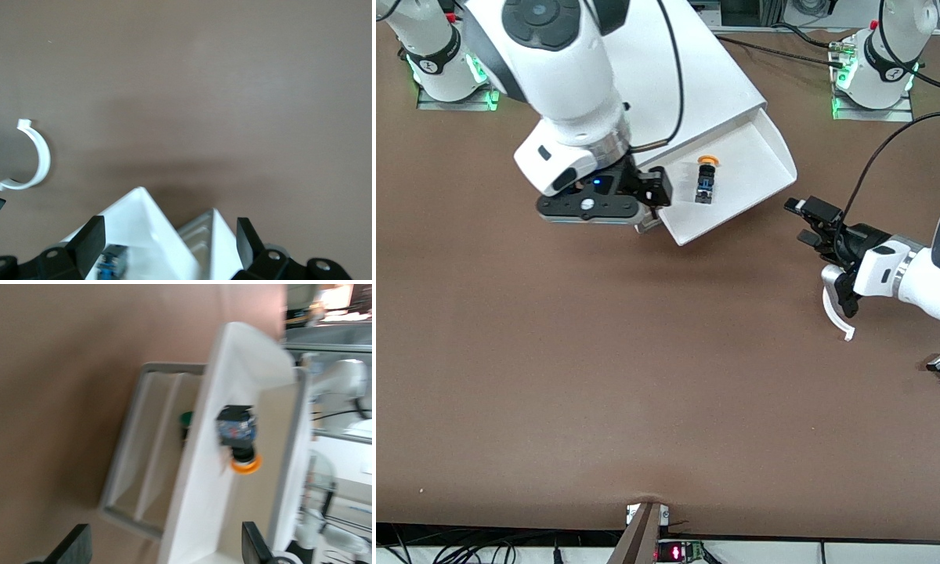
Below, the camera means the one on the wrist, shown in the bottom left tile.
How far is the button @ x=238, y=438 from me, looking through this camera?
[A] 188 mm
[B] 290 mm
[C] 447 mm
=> B
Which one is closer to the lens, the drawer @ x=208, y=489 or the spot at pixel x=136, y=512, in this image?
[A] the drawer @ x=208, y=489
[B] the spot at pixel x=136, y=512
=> A
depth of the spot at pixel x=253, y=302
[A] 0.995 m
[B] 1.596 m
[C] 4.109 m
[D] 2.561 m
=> A
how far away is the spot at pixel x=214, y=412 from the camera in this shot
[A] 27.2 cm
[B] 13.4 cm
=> A
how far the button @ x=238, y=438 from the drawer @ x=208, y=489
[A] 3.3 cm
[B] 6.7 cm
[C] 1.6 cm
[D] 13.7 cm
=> B
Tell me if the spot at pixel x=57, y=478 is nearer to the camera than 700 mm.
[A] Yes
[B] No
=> A
